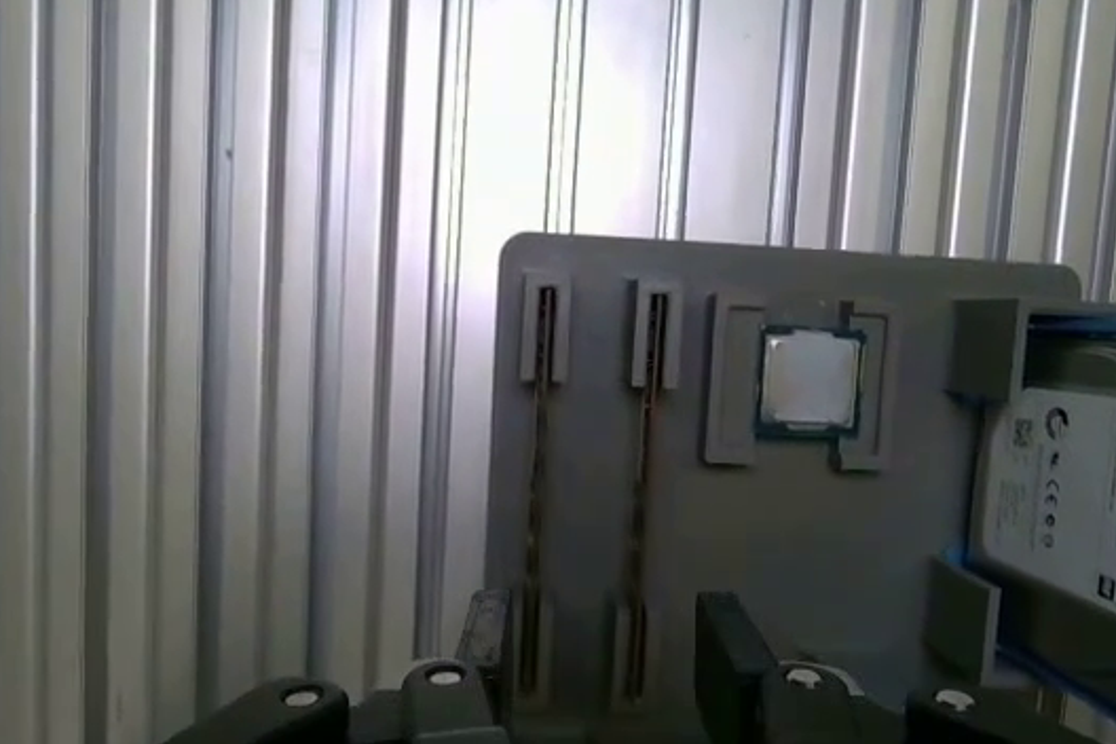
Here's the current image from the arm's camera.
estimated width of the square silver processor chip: 1.3 inches
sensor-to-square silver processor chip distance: 11.0 inches
